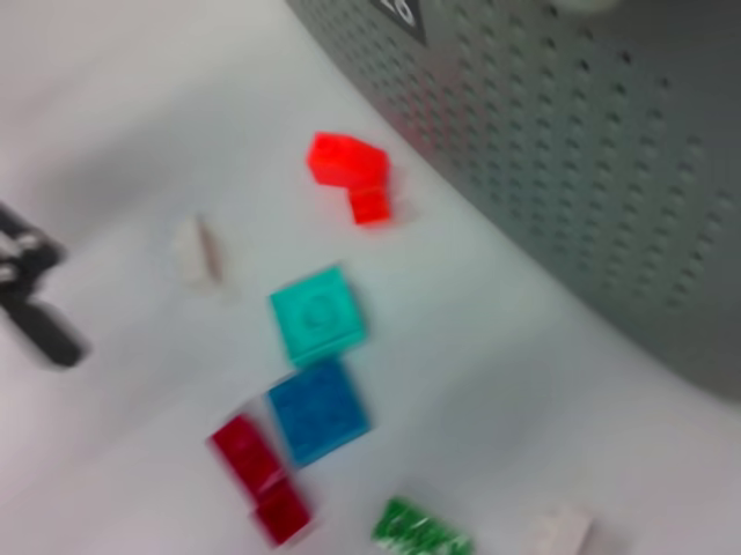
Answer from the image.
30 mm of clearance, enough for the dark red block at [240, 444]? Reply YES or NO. YES
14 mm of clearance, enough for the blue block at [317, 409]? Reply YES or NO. NO
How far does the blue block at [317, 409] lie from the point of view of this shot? 26.8 cm
